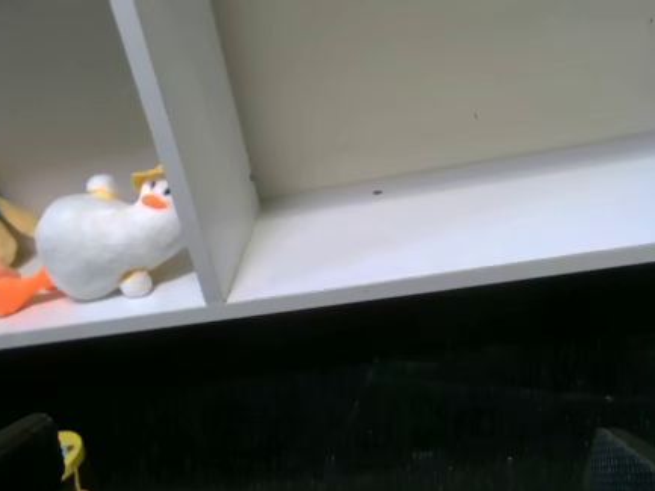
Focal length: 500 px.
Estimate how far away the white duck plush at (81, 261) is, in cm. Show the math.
Actual span ~ 7.5 cm
Opposite edges: (72, 196), (87, 299)
Span in pixels = sqrt((87 - 72)**2 + (299 - 196)**2) = 104 px
Distance from the camera = focal length * actual span / span in pixels = 500 * 7.5 / 104 = 36.1 cm
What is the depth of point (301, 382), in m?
0.375
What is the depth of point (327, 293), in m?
0.314
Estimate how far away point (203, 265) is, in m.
0.313
